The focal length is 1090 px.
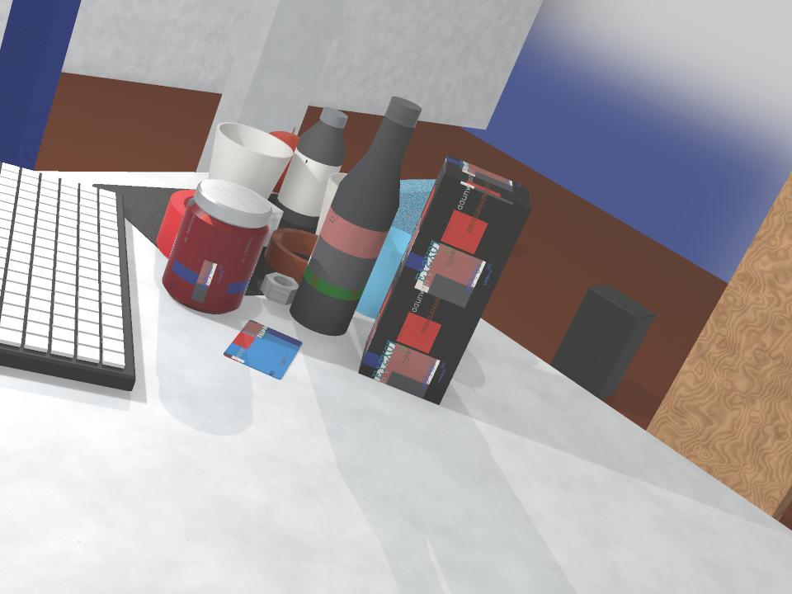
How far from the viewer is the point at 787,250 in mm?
2702

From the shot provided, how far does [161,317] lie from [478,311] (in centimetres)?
27.8

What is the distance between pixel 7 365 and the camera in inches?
30.83

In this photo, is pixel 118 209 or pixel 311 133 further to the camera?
pixel 311 133

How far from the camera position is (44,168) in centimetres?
336.7

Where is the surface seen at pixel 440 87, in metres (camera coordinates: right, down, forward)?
(0.247, -1.152, 5.961)

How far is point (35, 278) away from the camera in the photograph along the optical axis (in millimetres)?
883

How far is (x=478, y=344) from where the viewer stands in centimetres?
116.9

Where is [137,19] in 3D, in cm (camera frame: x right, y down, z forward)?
(-104.8, -112.5, 440.3)

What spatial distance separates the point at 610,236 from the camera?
17.548ft

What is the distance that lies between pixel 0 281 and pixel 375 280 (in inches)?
14.94

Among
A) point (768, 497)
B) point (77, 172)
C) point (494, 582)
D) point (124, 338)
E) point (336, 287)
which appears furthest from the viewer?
point (768, 497)

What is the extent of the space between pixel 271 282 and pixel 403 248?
16.3 centimetres

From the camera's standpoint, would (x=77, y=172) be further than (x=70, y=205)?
Yes

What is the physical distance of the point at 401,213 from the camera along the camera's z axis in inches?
135.14

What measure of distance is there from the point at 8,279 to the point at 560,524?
488mm

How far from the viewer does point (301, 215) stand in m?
1.272
